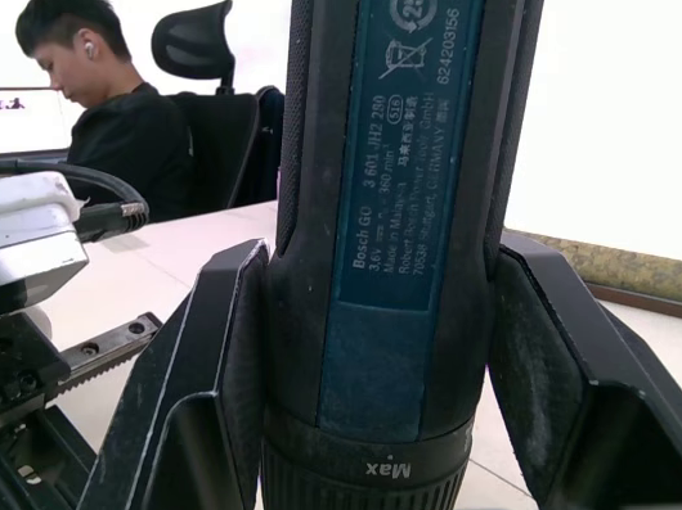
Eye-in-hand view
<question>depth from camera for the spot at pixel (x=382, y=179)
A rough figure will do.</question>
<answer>7 centimetres</answer>
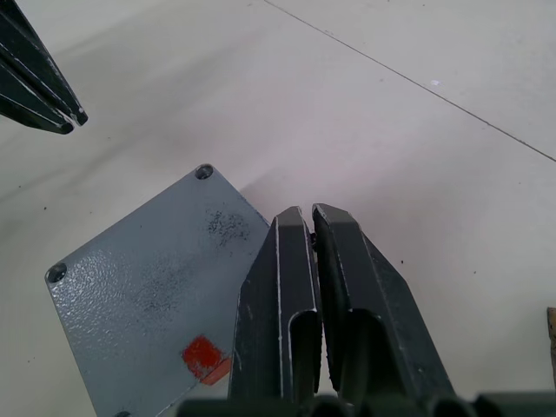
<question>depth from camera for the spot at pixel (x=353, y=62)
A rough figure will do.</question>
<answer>25 centimetres</answer>
